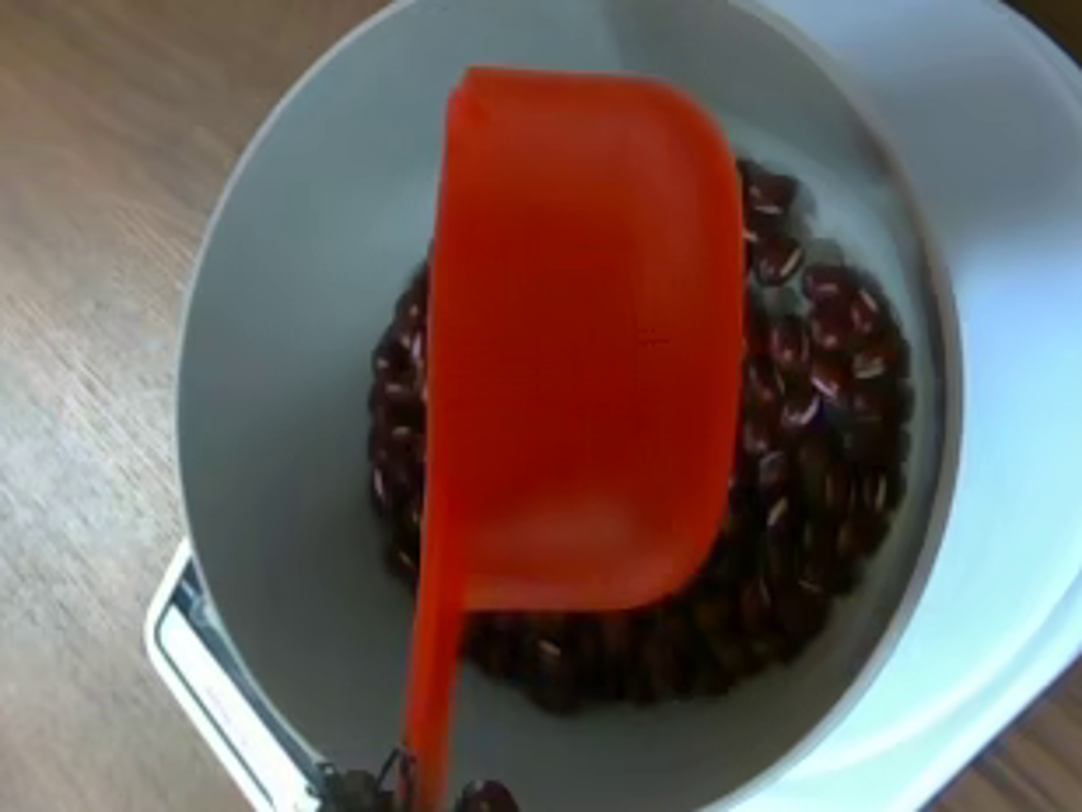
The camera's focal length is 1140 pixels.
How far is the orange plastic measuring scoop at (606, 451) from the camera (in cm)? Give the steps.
Physical size ≈ 2.7 cm
Opposite edges: (428, 441), (729, 458)
Apparent size = √((729 − 428)² + (458 − 441)²) = 301 px
Distance from the camera = focal length × physical size ÷ apparent size = 1140 × 2.7 ÷ 301 = 10.2 cm
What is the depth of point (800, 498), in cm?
16.9
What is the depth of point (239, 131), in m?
0.300
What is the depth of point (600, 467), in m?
0.097
